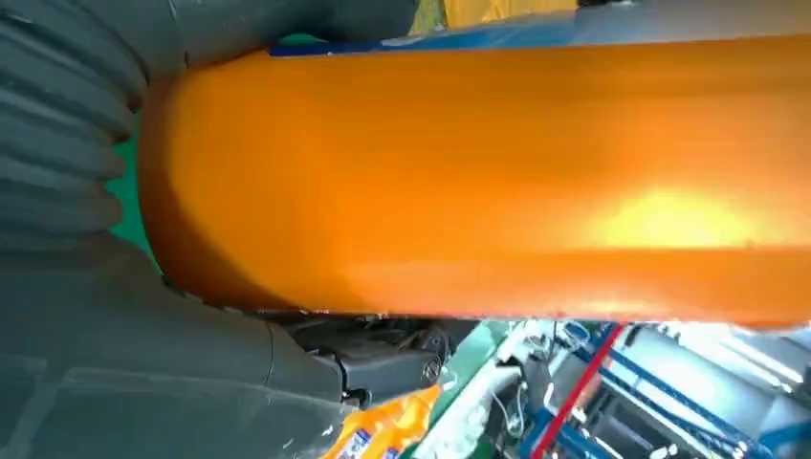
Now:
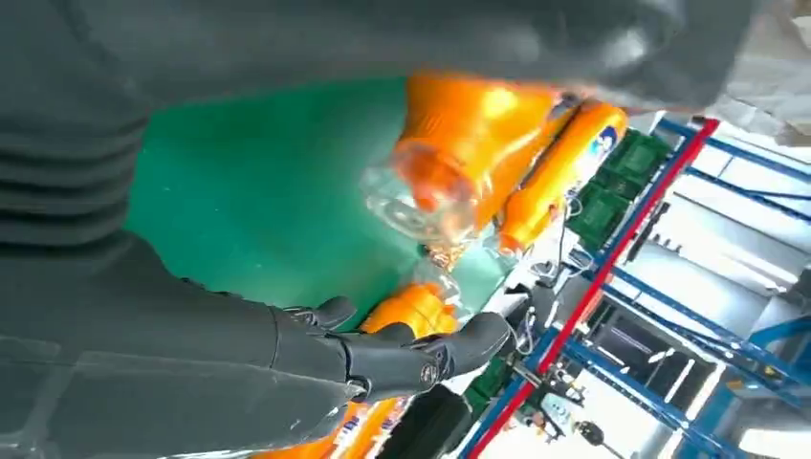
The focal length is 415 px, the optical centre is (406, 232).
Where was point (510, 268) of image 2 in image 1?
[501, 335]
